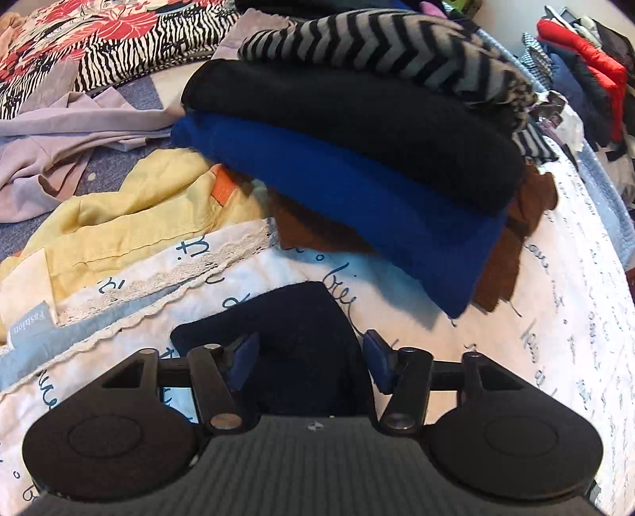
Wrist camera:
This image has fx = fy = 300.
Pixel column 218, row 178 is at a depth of 201 mm.
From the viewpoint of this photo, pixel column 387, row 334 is 182 mm away.
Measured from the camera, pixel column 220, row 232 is 187 mm away.
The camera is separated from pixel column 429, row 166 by 152 mm.
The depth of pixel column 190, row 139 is 229 mm.
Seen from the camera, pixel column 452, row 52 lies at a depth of 132 mm.
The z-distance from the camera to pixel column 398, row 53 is 150 mm.
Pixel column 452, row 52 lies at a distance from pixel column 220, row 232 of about 191 mm.
